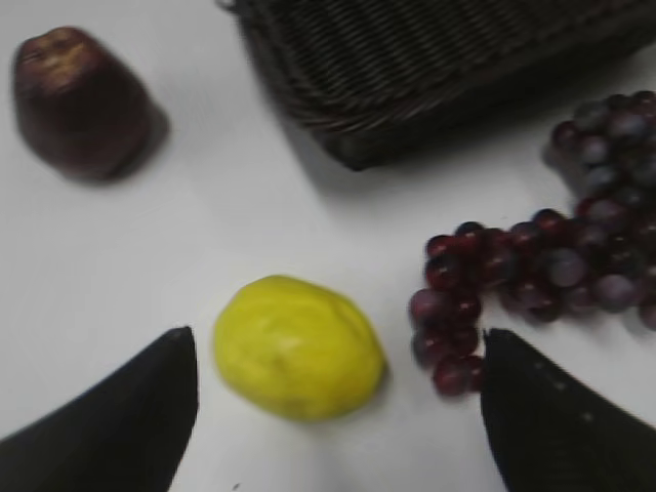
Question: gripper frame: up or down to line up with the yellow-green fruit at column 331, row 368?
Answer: down

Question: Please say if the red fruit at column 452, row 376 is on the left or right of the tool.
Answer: right

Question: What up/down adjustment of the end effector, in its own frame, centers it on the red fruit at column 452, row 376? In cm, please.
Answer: down 7.7 cm

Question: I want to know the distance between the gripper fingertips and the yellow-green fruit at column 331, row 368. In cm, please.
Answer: 9.3 cm

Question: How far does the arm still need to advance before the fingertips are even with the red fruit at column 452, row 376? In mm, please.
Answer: 97 mm

